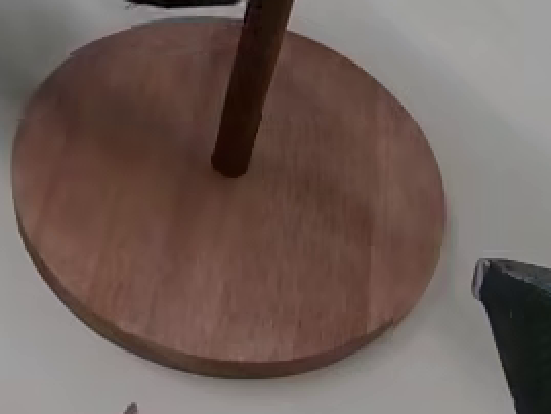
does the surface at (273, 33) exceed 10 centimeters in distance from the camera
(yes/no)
yes

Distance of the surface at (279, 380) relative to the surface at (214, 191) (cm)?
approximately 6.2 centimeters

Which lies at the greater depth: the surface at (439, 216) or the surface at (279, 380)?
the surface at (439, 216)

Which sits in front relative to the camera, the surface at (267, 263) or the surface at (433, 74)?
the surface at (267, 263)

